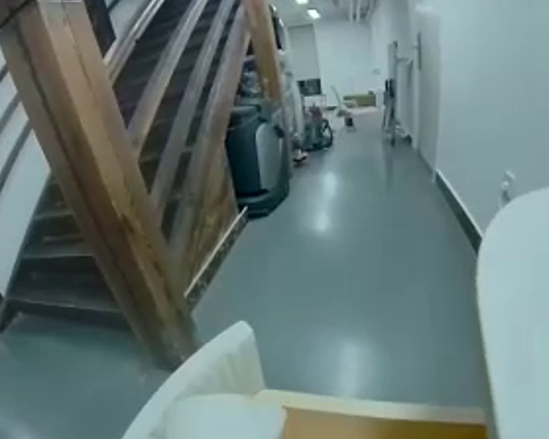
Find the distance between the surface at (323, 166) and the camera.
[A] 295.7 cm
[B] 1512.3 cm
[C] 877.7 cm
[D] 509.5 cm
[A] 295.7 cm
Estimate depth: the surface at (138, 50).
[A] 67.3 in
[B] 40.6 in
[B] 40.6 in
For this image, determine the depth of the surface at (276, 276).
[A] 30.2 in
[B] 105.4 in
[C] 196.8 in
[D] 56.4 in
[D] 56.4 in
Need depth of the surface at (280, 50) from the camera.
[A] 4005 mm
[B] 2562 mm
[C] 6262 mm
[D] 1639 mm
[B] 2562 mm
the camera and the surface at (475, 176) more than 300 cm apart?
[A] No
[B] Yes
[A] No
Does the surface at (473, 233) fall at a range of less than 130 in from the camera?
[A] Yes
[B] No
[A] Yes
